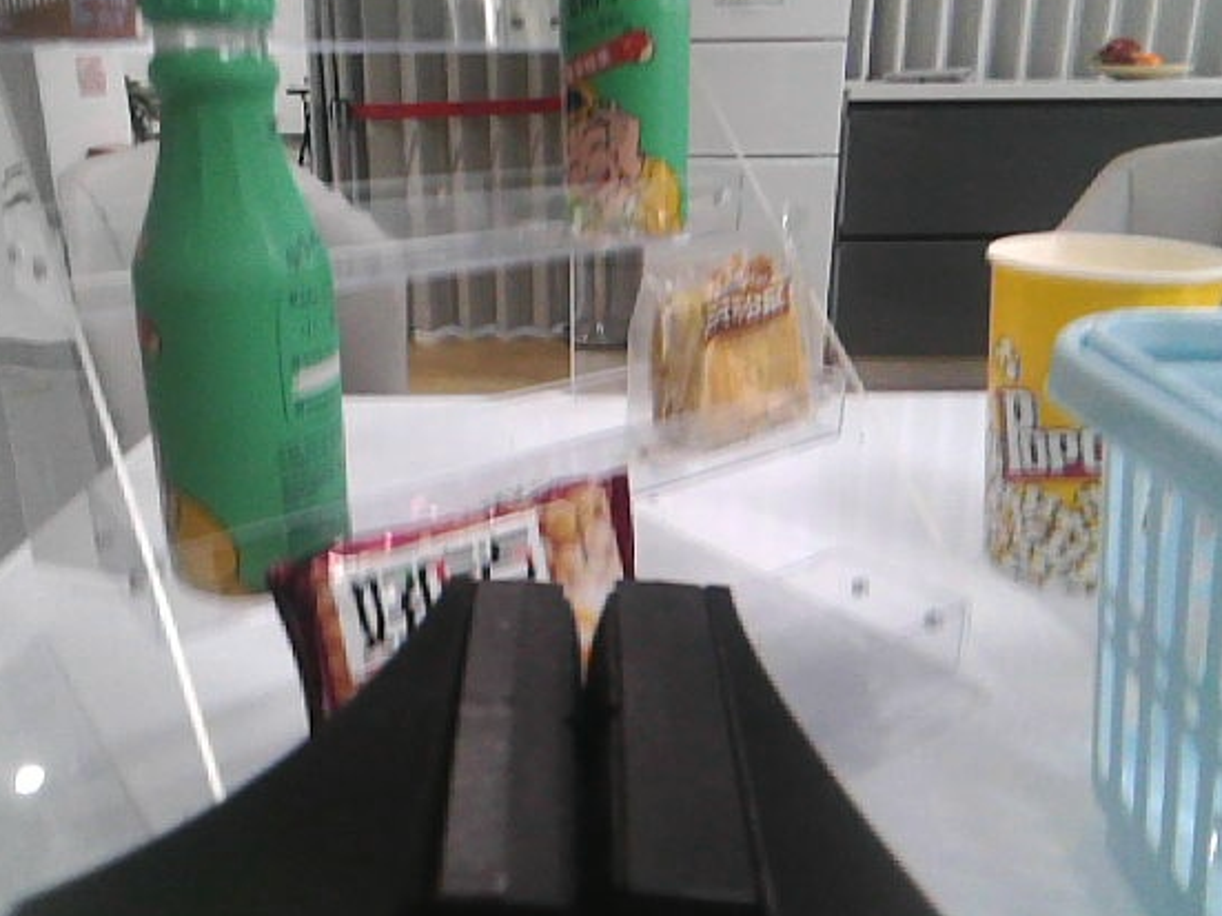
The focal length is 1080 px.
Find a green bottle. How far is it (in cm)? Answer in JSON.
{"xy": [236, 329], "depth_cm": 35.5}
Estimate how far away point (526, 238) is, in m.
0.503
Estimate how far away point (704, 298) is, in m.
0.497
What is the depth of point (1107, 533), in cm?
38.6
